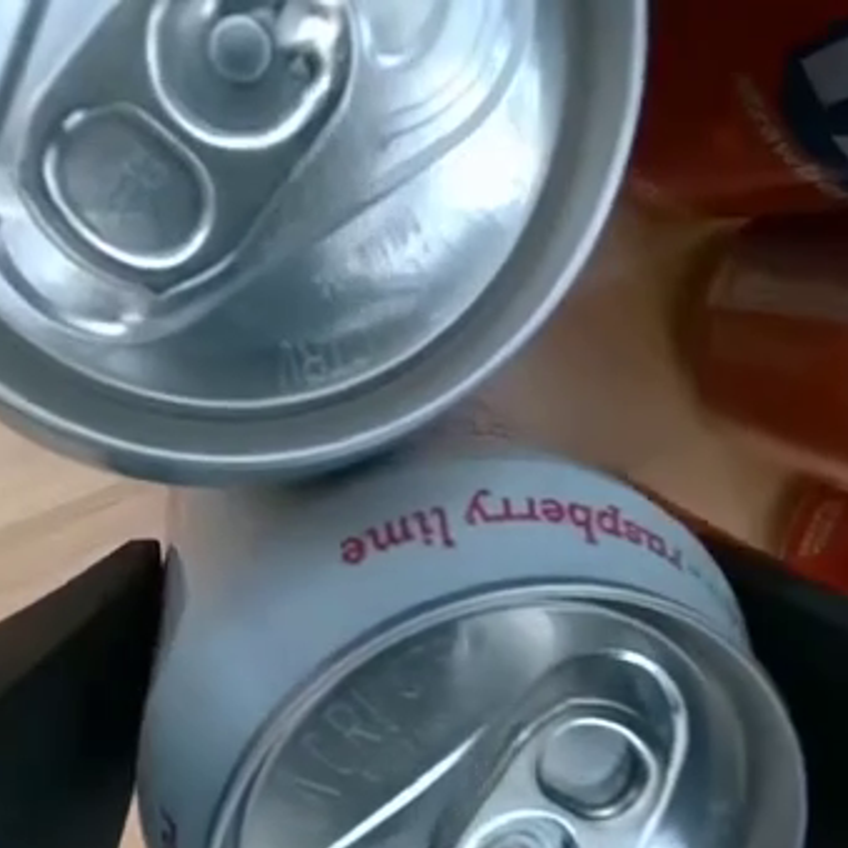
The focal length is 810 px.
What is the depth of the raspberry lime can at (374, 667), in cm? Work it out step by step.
Actual size ≈ 5.6 cm
Endpoints: (156, 667), (761, 667)
Apparent size = 761 - 156 = 605 px
Distance from the camera = focal length · actual size / apparent size = 810 · 5.6 / 605 = 7.5 cm
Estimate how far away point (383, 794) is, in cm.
7.2
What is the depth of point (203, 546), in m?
0.088
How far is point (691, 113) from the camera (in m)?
0.135
